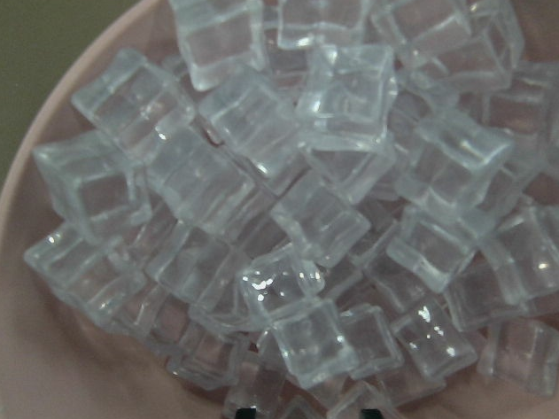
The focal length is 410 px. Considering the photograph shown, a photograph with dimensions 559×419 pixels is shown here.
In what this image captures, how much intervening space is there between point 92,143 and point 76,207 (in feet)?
0.062

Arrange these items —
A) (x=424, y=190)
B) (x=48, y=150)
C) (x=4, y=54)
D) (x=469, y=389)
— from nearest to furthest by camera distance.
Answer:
1. (x=48, y=150)
2. (x=424, y=190)
3. (x=469, y=389)
4. (x=4, y=54)

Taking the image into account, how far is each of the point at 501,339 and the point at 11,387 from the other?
6.23 inches

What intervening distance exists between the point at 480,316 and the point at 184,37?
0.132 m

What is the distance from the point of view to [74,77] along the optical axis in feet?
0.356

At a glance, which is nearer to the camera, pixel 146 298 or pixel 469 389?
pixel 146 298

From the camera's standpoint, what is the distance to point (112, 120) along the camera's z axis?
4.59 inches

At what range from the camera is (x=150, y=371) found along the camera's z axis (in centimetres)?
15.2

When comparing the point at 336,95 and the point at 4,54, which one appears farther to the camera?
the point at 4,54

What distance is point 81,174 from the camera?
111mm

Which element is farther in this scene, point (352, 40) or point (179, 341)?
point (179, 341)

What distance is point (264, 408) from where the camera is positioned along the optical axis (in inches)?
6.17

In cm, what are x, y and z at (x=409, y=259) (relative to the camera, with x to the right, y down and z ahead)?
(4.4, 1.7, 13.9)

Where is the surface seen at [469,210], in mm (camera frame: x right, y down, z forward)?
(60, 0, 130)

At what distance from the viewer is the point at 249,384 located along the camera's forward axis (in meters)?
0.159

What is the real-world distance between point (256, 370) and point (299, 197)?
7.1 cm

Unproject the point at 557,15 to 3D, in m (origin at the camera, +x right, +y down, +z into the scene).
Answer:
(0.081, -0.056, 0.119)

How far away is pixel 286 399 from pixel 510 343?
86 millimetres

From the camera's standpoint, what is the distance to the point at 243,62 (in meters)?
0.121

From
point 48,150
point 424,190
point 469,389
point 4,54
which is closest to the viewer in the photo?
point 48,150

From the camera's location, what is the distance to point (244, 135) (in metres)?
0.124

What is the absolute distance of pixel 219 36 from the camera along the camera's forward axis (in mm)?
116

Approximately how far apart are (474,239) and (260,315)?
0.075 metres
